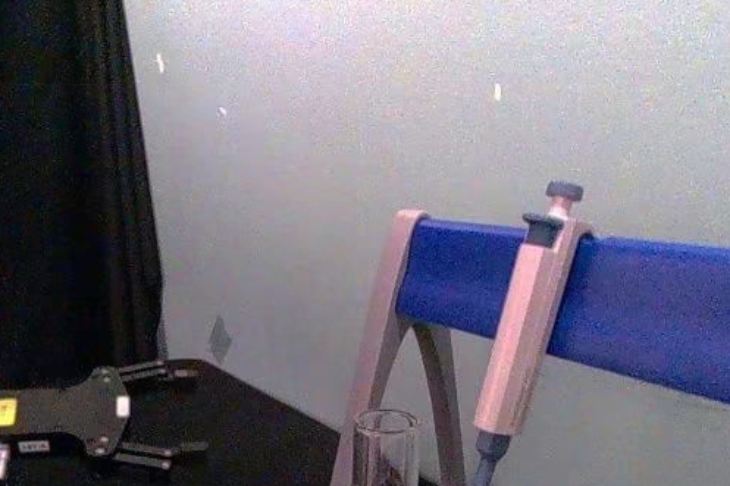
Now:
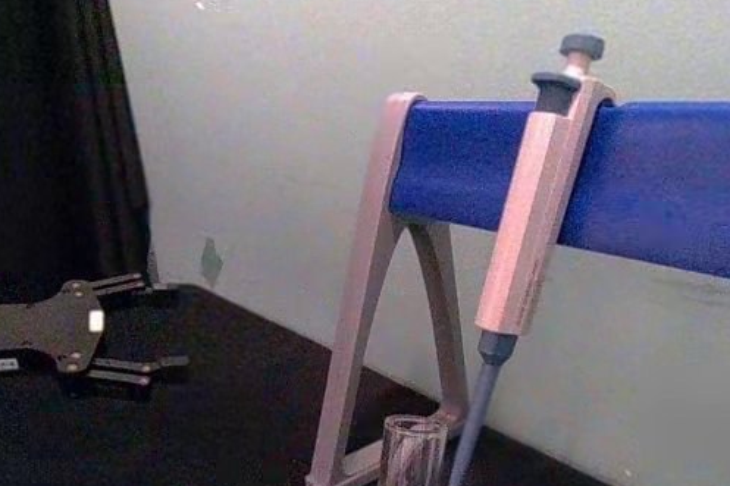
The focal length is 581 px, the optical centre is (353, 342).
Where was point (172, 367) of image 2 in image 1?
[192, 452]
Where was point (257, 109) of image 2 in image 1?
[272, 205]
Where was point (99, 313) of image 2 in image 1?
[125, 398]
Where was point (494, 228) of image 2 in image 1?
[491, 336]
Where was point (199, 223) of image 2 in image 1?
[210, 305]
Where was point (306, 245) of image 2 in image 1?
[313, 331]
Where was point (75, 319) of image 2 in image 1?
[103, 404]
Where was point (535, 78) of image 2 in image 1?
[525, 217]
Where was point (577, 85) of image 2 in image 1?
[561, 224]
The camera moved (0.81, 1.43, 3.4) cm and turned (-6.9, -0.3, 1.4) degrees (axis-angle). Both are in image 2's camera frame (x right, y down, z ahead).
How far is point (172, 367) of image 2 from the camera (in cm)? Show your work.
Same point in image 1: (192, 452)
Lens distortion: small
Without the rotation = (192, 452) rotated by (6.9, 0.3, -1.4) degrees = (200, 384)
Disparity in x = 200 − 172 = 28 px
Pixels from centre = 200 − 353 = -153 px
Depth = (focal length × move right − pixels from centre × move ahead) ÷ disparity = (581 × 0.81 − (-153) × 3.4) ÷ 28 = (470.61 − (-520.2)) ÷ 28 = 990.81 ÷ 28 = 35.4 cm
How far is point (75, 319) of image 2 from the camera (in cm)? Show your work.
Same point in image 1: (103, 404)
Lens distortion: small
Without the rotation = (103, 404) rotated by (6.9, 0.3, -1.4) degrees = (109, 340)
Disparity in x = 109 − 75 = 34 px
Pixels from centre = 109 − 353 = -244 px
Depth = (focal length × move right − pixels from centre × move ahead) ÷ disparity = (581 × 0.81 − (-244) × 3.4) ÷ 34 = (470.61 − (-829.6)) ÷ 34 = 1300.21 ÷ 34 = 38.2 cm
